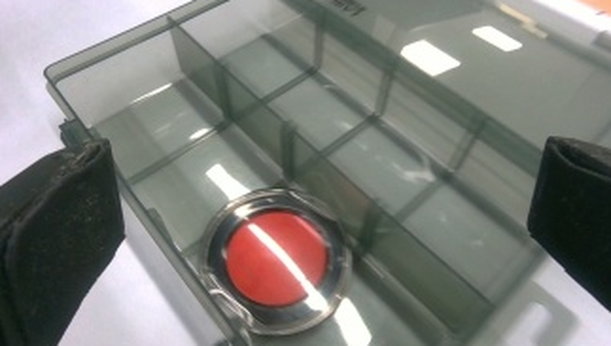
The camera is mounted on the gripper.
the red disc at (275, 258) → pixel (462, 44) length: 18 cm
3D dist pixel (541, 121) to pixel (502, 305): 11 cm
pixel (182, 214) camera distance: 19 cm
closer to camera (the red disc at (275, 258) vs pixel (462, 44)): The red disc at (275, 258)
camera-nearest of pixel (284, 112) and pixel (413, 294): Pixel (413, 294)
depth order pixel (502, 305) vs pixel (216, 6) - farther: Pixel (216, 6)
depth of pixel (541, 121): 22 cm
